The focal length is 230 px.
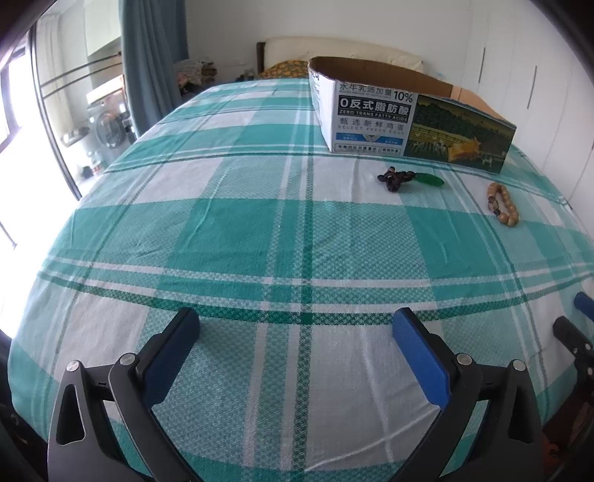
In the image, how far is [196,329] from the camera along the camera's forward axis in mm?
102

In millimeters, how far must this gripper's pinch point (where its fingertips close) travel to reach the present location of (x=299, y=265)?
23

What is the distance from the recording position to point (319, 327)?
10.7 cm

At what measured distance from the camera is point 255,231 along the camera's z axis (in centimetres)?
15.0

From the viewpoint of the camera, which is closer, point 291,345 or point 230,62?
point 291,345

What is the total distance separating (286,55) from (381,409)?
2.447 meters

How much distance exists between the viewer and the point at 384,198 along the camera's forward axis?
6.85 inches

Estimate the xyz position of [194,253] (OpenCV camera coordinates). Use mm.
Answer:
(-64, 5, 137)

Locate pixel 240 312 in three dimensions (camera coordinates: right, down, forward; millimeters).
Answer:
(-28, 35, 112)

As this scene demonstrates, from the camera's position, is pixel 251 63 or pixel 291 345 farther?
pixel 251 63

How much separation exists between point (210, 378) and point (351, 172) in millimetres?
191

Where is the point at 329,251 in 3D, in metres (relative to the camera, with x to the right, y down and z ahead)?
(0.021, 0.004, 0.138)

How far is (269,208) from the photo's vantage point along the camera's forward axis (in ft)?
0.539

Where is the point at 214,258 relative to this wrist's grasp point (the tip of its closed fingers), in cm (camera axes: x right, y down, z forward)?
(-4.9, -2.7, 0.5)

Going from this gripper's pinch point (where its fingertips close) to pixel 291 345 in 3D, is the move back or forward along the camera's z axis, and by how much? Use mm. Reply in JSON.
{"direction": "back", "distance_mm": 29}

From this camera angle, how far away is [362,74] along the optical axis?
29.4 centimetres

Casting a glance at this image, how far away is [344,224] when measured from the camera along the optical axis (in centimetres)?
15.4

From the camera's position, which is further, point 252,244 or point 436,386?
point 252,244

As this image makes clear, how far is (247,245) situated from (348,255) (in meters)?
0.062

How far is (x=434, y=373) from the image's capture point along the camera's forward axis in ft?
0.199

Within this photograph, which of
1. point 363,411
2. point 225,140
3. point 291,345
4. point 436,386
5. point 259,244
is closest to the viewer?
point 436,386

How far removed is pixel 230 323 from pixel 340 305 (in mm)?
58

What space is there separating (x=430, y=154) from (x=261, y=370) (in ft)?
0.877

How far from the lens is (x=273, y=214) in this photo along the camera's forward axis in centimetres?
16.1

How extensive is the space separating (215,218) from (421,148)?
22.5 centimetres

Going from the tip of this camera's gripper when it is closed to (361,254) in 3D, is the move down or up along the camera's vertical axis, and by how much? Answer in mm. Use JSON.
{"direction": "up", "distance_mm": 29}

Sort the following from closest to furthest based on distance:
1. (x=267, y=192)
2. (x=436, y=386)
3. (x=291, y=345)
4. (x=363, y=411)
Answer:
(x=436, y=386) → (x=363, y=411) → (x=291, y=345) → (x=267, y=192)
